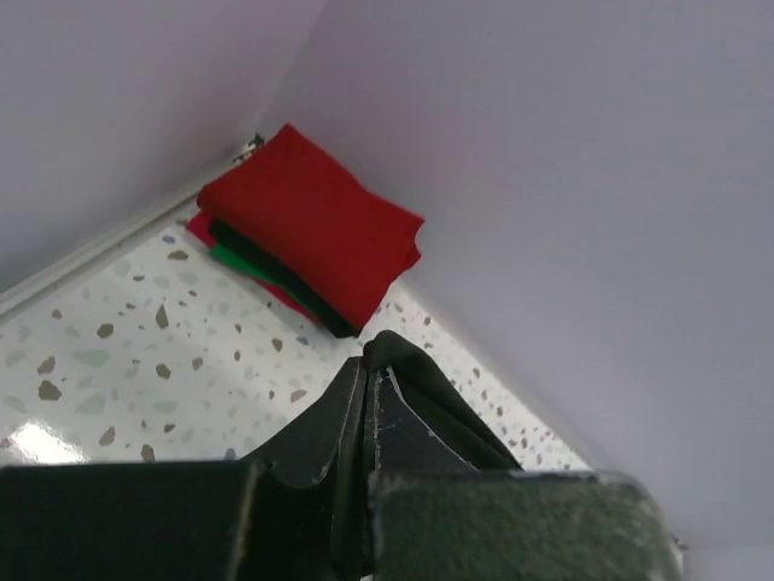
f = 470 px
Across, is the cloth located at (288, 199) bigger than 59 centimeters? no
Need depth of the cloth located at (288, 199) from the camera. The camera is 61.6 centimeters from the cloth located at (288, 199).
